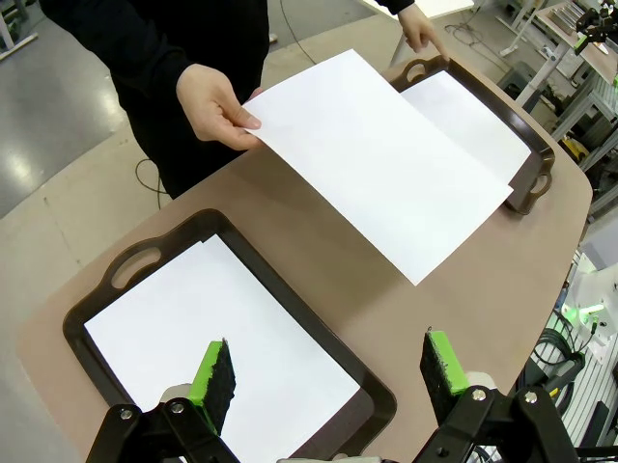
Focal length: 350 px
Prompt: What is the depth value of the spot at (x=98, y=119)?
A. 4.50 m
B. 1.55 m
C. 2.64 m
Response: B.

Prompt: If I'm looking through this camera, how far away is the spot at (x=288, y=33)?
A. 3.46 m
B. 5.82 m
C. 2.06 m
Response: C.

Prompt: Which one is less deep in the scene, the spot at (x=306, y=302) or the spot at (x=48, y=246)?
A. the spot at (x=306, y=302)
B. the spot at (x=48, y=246)
Response: A.

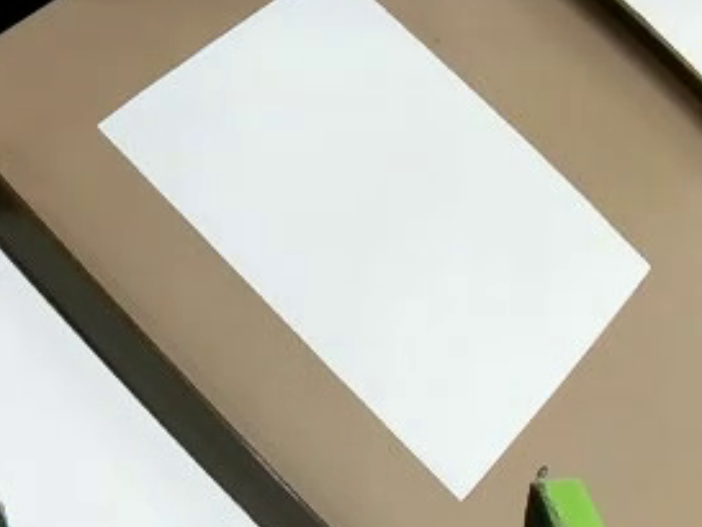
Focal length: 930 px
Prompt: What is the depth value of the spot at (x=407, y=415)?
A. 0.51 m
B. 0.24 m
Response: A.

Prompt: If I'm looking through this camera, how far away is the spot at (x=145, y=379)?
A. 0.46 m
B. 0.96 m
C. 0.22 m
Response: A.

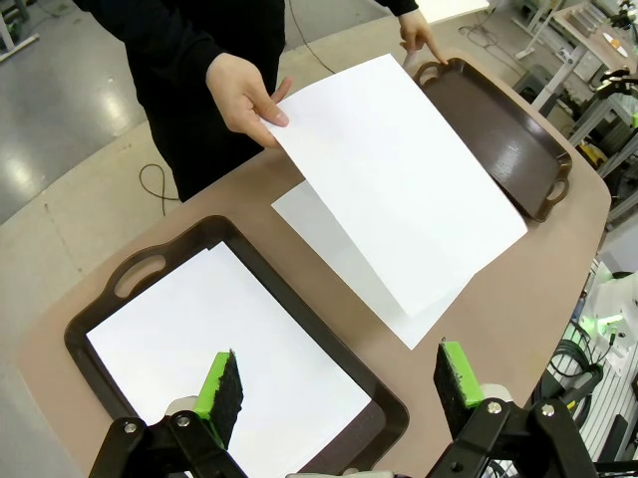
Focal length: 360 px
Prompt: What is the depth value of the spot at (x=494, y=114)?
A. 0.34 m
B. 0.50 m
C. 0.73 m
D. 1.06 m
Response: C.

Prompt: If I'm looking through this camera, how far away is the spot at (x=581, y=130)?
A. 2.45 m
B. 3.63 m
C. 5.38 m
D. 1.65 m
Response: D.

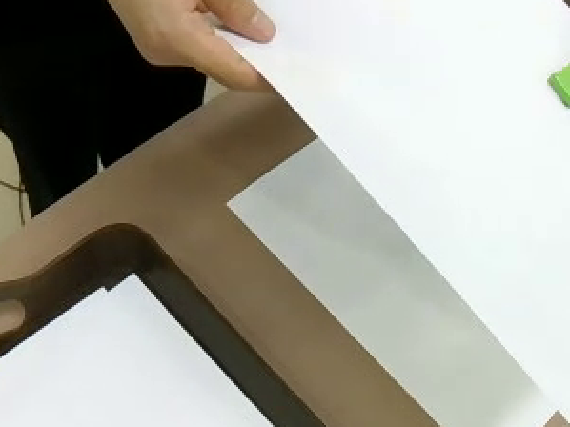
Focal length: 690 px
Prompt: What is the depth value of the spot at (x=37, y=235)?
A. 0.51 m
B. 0.28 m
Response: A.

Prompt: If I'm looking through this camera, how far away is the spot at (x=315, y=235)?
A. 0.54 m
B. 0.81 m
C. 0.36 m
Response: A.

